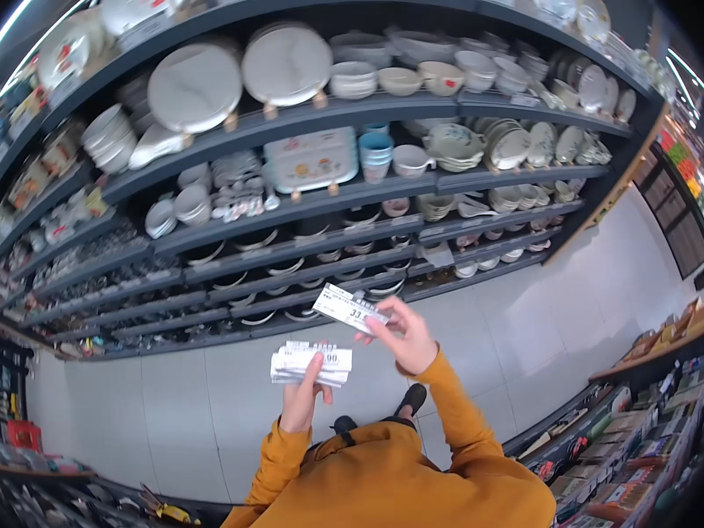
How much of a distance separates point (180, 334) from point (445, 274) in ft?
5.367

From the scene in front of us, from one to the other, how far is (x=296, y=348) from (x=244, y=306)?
988 mm

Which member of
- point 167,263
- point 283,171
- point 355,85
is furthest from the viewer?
point 167,263

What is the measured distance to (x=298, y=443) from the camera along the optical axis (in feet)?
1.101

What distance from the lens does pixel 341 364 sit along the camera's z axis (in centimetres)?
36.6

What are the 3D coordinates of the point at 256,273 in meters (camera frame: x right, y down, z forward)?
(-0.374, 0.038, 1.011)

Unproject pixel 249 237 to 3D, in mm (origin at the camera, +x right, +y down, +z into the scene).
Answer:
(-345, -91, 869)

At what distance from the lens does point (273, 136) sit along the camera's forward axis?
0.556 meters

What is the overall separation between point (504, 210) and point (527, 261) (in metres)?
0.794

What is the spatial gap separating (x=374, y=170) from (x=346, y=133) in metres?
0.125

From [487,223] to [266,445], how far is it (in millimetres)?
1141

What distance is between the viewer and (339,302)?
1.101ft

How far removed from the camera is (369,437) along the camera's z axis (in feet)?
1.733

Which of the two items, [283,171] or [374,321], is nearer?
[374,321]

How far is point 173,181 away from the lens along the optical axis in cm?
70.0

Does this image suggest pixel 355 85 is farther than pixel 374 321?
Yes

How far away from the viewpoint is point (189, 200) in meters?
0.645

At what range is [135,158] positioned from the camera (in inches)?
16.70

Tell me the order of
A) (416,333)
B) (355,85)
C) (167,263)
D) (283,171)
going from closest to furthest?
1. (416,333)
2. (355,85)
3. (283,171)
4. (167,263)

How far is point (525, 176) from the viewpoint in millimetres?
830

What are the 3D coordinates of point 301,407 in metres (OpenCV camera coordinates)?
(-0.069, 0.201, 0.336)

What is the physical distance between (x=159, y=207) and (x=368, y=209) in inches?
27.89
